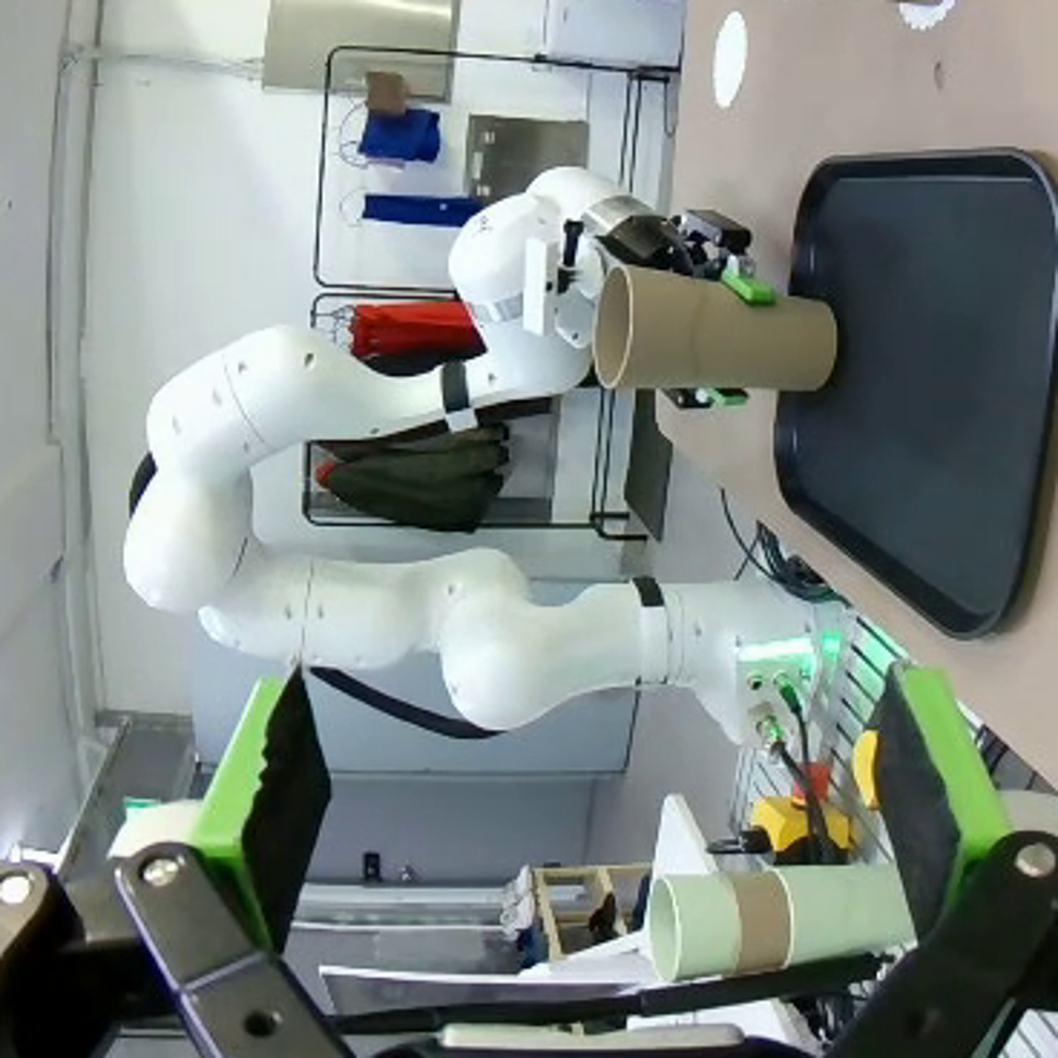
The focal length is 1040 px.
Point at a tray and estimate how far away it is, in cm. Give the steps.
Position in the image: (912, 461)
Opposite edges: (899, 593), (942, 155)
Size in the image = sqrt((942 - 899)**2 + (593 - 155)**2) = 440 px
Physical size ~ 26.4 cm
Depth = focal length * physical size / size in the image = 1040 * 26.4 / 440 = 62.4 cm
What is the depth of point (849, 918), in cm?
72.1
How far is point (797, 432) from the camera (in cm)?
79.4
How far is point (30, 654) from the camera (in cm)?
367.9
